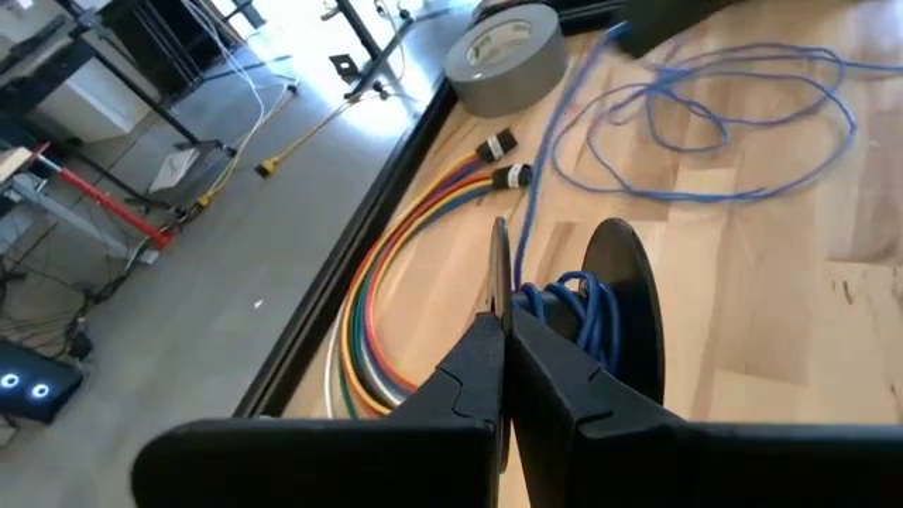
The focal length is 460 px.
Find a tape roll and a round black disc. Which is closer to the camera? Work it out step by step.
Tape roll: at (505, 61), depth ≈ 48.1 cm
Round black disc: at (615, 260), depth ≈ 14.2 cm
Compare the depths: 14.2 < 48.1
Closer to the camera: round black disc
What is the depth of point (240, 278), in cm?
206.7
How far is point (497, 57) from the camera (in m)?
0.522
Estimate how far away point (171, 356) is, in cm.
192.8
